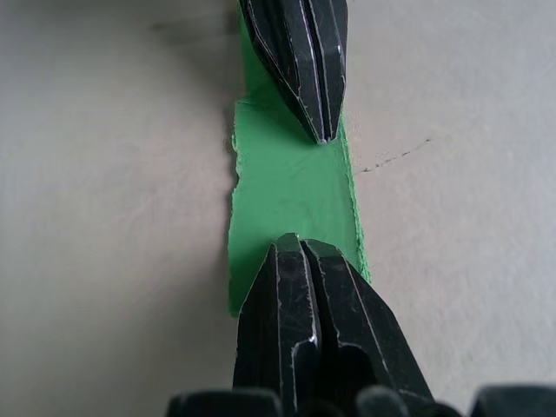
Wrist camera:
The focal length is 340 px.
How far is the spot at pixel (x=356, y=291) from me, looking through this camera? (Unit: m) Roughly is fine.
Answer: 0.07 meters.
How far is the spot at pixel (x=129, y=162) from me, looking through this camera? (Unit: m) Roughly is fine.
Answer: 0.12 meters.
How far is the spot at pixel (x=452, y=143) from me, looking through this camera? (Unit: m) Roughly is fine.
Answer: 0.12 meters.
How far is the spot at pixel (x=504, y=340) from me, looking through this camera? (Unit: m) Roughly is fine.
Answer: 0.10 meters.
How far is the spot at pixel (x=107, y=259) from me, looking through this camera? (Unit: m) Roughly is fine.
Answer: 0.11 meters.
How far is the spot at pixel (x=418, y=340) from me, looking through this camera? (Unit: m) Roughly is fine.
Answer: 0.10 meters.
